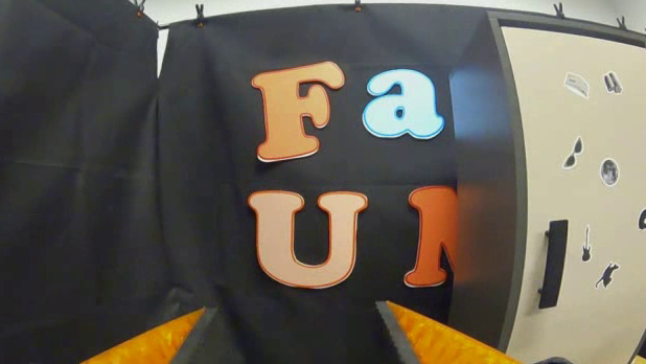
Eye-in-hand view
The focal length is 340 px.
Input: From the camera, how far is the spot at [308, 4]? A rough figure will do. Tell me briefly.
Output: About 101 cm from the camera.
Input: I need to know which of the spot at [32, 282] and the spot at [325, 235] is farther from the camera. Tell me briefly.
Output: The spot at [325, 235] sits farther back.
Input: At what distance from the camera does the spot at [440, 317] appear? A rough figure will do. Tell me briefly.
Output: Estimated at 87 cm.
Input: Does the spot at [559, 115] fall at a range of less than 20 cm from the camera? (yes/no)
Output: No
Input: Could you estimate how far the spot at [423, 203] is from the camera? A rough figure will do. Tell me briefly.
Output: It's 88 cm away.
Input: Estimate depth: the spot at [319, 283]. A rough figure will do. Tell me briefly.
Output: Maybe 92 cm.
Input: Please compute the straight-line distance between the spot at [559, 115] and the spot at [325, 235]. A rough figure will do. Tell me briefly.
Output: 69 cm
